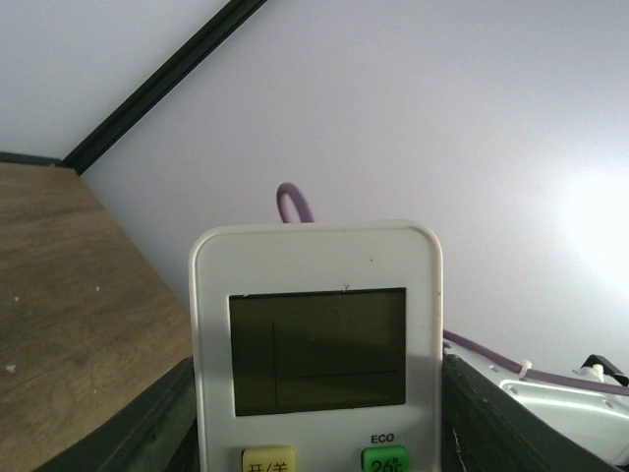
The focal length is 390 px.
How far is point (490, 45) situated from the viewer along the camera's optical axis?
0.642 metres

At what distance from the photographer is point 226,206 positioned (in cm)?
71.4

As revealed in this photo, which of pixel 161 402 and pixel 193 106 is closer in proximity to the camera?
pixel 161 402

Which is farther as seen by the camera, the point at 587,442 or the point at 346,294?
the point at 587,442

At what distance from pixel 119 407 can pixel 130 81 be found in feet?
1.697

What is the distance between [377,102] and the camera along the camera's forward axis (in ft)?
2.197

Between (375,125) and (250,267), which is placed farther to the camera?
(375,125)

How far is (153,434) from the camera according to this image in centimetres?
7.1

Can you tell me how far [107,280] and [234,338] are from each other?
1.835 feet

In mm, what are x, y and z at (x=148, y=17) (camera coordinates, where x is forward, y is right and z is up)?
(554, -247, 323)

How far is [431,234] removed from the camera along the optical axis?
84 mm

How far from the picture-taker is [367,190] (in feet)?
2.253

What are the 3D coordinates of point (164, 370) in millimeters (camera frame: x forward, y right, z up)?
(535, -215, -183)

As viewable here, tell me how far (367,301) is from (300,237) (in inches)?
0.78

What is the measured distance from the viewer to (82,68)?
55.1cm

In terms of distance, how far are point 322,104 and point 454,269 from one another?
0.375 metres

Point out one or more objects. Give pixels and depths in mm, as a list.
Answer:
- remote control [314,345]: 83 mm

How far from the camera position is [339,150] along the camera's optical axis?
0.685 metres
